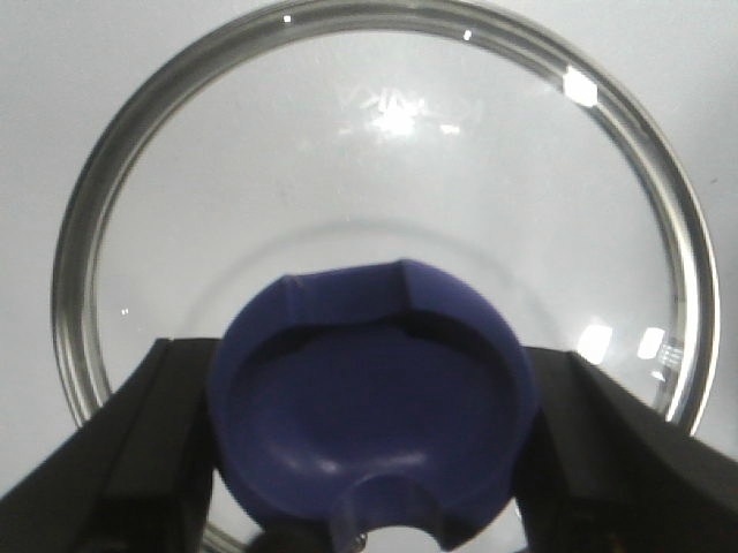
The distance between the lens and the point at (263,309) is 9 cm.
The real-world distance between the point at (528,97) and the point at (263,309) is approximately 17 cm.
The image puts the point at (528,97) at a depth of 22 cm.
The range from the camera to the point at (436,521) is 9 cm.
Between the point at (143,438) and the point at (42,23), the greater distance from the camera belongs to the point at (42,23).
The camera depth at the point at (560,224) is 23 cm.
